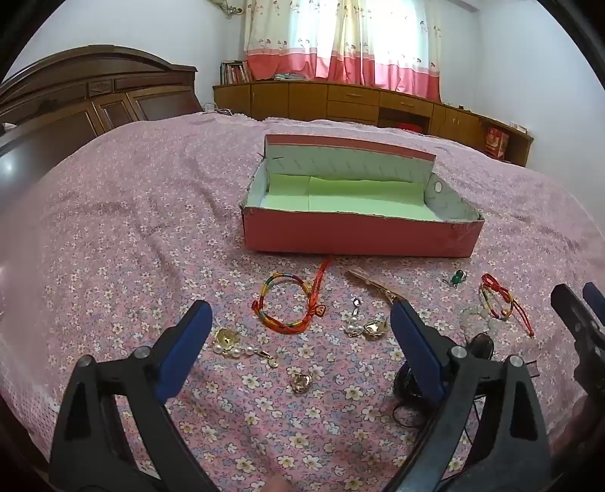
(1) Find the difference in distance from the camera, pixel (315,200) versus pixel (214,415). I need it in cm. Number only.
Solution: 21.9
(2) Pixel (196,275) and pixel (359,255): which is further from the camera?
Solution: pixel (359,255)
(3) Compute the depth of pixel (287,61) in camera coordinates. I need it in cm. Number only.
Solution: 191.1
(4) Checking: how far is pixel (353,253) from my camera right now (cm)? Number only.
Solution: 23.1
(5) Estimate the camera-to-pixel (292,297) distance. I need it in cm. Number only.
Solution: 19.6
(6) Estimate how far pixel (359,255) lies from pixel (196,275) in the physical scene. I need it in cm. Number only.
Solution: 16.4
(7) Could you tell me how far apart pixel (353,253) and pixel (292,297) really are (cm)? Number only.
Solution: 7.9
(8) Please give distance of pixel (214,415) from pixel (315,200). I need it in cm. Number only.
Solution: 28.6
